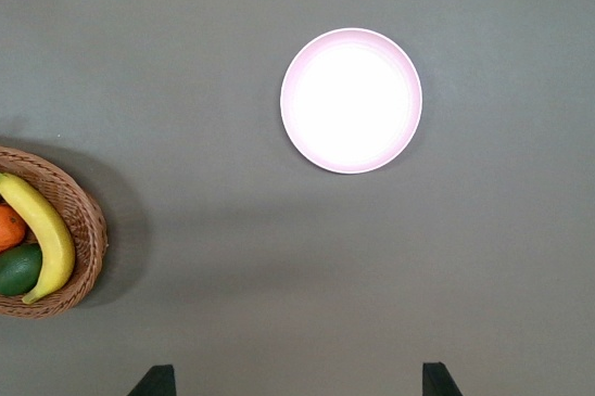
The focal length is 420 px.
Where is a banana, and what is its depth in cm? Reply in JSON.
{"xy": [24, 199], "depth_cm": 59.4}
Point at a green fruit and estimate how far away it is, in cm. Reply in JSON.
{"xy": [14, 270], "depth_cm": 59.5}
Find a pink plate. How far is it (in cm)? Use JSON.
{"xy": [352, 85], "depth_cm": 58.9}
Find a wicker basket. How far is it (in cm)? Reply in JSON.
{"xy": [81, 213], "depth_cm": 57.6}
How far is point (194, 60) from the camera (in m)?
0.599
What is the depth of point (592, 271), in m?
0.642
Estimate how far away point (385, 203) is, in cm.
63.1
